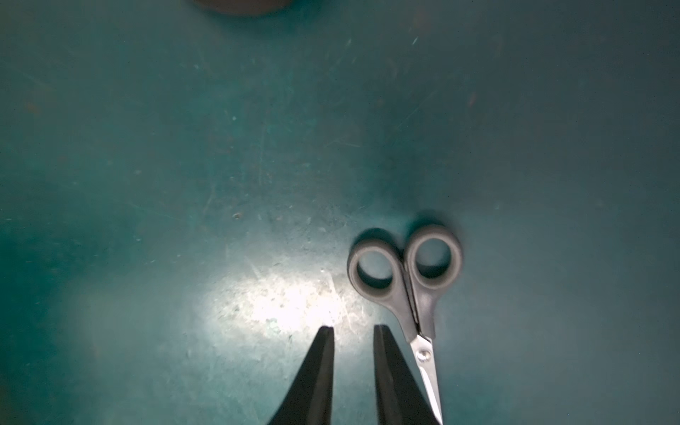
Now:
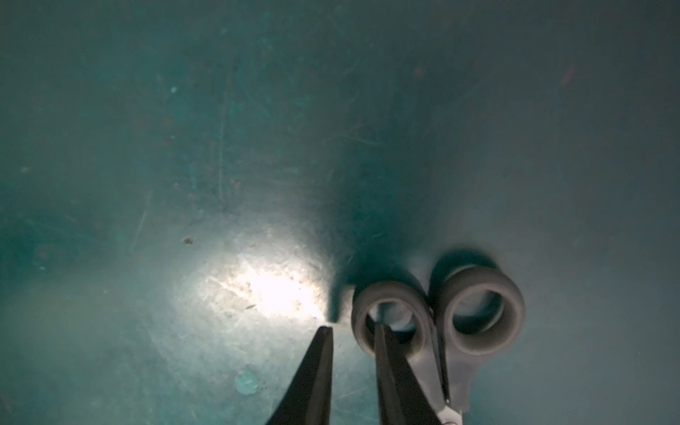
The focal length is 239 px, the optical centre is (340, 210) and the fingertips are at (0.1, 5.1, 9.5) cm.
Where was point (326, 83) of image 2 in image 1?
[325, 110]
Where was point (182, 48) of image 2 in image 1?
[240, 94]
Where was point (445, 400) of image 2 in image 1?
[418, 332]
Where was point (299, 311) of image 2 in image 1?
[312, 265]
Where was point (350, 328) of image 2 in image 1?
[347, 277]
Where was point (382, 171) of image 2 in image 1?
[363, 163]
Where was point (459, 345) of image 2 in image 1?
[422, 283]
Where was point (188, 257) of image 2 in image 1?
[236, 228]
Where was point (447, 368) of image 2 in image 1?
[416, 304]
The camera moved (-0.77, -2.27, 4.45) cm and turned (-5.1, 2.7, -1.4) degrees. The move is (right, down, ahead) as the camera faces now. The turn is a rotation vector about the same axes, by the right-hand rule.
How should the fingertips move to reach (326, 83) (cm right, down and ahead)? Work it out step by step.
Match in image 1: (325, 110)
Lens distortion: small
Corrected for the turn = (325, 110) rotated by (5.1, -2.7, 1.4) degrees = (316, 83)
Shift in x = 316 - 326 = -10 px
Pixels from centre = 316 - 340 = -24 px
Depth = (focal length · move right - pixels from centre · move ahead) / shift = (239 · (-0.77) - (-24) · 4.45) / (-10) = (-184.03 - (-106.8)) / (-10) = -77.23 / (-10) = 7.7 cm
Right of the camera ≈ -0.5 cm
Down from the camera ≈ -3.8 cm
From the fingertips = (right, down, depth) - fingertips = (-0.5, -3.8, 7.7) - (0.1, 5.1, 9.5) = (-0.6, -8.9, -1.8) cm
Would the fingertips close on that exact spot? no
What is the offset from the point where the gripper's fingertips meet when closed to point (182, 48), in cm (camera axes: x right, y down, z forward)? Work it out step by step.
Match in image 1: (240, 94)
Lens distortion: small
Corrected for the turn = (240, 94) rotated by (5.1, -2.7, 1.4) degrees = (224, 61)
Shift in x = 224 - 182 = 42 px
Pixels from centre = 224 - 340 = -116 px
Depth = (focal length · move right - pixels from centre · move ahead) / shift = (239 · (-0.77) - (-116) · 4.45) / 42 = (-184.03 - (-516.2)) / 42 = 332.17 / 42 = 7.9 cm
Right of the camera ≈ -5.3 cm
Down from the camera ≈ -5.0 cm
From the fingertips = (right, down, depth) - fingertips = (-5.3, -5.0, 7.9) - (0.1, 5.1, 9.5) = (-5.4, -10.1, -1.6) cm
Would the fingertips close on that exact spot? no
